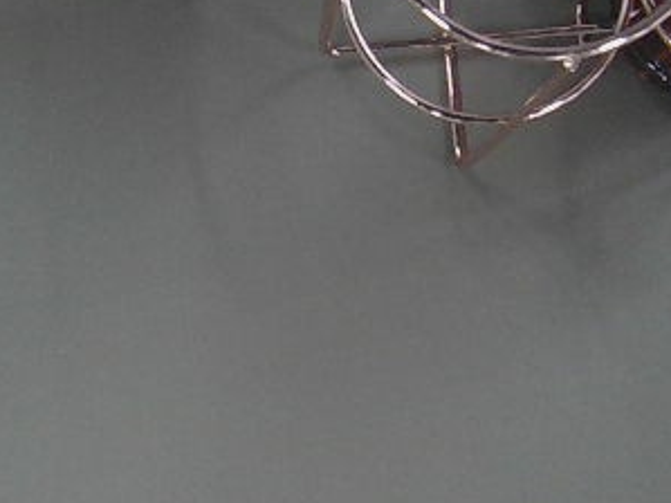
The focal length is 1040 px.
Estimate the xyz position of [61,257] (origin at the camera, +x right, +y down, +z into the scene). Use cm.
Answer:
(-9.3, 0.2, 35.0)

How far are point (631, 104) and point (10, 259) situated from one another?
221 millimetres

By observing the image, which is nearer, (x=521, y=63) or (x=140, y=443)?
(x=140, y=443)

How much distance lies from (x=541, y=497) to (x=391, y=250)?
9.7 centimetres

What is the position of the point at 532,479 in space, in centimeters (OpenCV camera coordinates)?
(6.6, 7.7, 35.2)

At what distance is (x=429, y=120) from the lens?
36.8cm

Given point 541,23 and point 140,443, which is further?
point 541,23

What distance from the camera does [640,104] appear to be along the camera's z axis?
1.231 feet

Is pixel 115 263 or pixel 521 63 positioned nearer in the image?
pixel 115 263

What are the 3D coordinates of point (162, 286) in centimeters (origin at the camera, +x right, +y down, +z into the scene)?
(-5.9, 1.2, 35.2)

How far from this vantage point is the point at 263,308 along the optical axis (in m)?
0.353

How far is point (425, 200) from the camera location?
0.364 metres

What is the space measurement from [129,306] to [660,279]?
182 mm

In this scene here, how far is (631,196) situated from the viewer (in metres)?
0.370

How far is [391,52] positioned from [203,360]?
12.5cm

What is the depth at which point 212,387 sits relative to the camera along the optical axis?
0.348 meters

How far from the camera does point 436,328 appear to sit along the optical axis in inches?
14.05

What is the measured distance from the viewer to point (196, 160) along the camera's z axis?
14.14 inches

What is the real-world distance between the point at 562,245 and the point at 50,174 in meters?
0.177

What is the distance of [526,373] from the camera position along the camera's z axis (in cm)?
35.7
